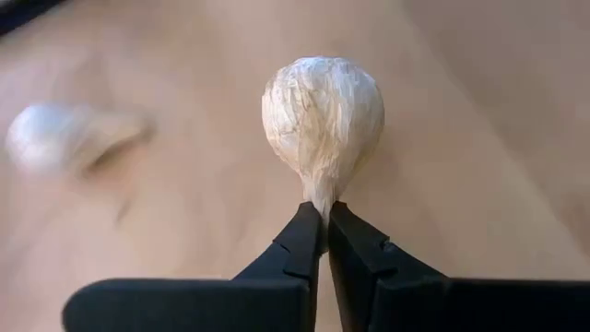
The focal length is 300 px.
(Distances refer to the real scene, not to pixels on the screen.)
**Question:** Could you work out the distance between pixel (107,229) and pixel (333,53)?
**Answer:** 0.170 m.

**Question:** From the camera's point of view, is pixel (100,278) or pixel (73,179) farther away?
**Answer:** Pixel (73,179).

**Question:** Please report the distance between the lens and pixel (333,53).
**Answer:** 0.180 m.

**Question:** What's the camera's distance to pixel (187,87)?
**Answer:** 0.196 m.

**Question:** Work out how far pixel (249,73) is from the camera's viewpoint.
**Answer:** 0.189 m.

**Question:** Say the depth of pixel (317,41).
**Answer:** 0.185 m.

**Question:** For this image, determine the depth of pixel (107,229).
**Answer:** 0.175 m.

